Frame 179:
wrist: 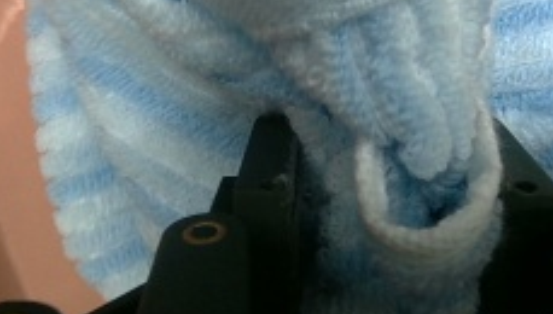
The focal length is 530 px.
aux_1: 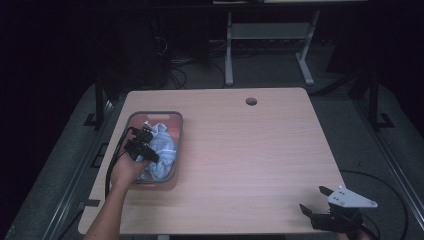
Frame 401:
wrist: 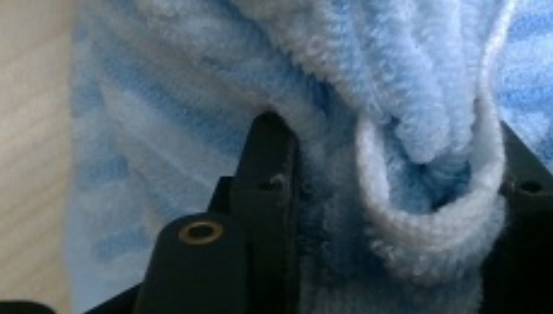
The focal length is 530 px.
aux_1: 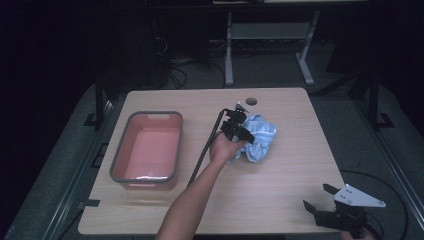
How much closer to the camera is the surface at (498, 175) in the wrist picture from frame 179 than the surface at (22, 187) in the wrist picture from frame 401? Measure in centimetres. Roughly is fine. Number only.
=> 8
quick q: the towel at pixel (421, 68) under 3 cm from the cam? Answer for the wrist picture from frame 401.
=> no
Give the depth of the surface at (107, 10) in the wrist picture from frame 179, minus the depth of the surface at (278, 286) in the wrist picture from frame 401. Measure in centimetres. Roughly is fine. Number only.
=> 2
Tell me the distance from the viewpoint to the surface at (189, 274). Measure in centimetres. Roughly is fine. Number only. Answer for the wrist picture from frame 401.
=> 6
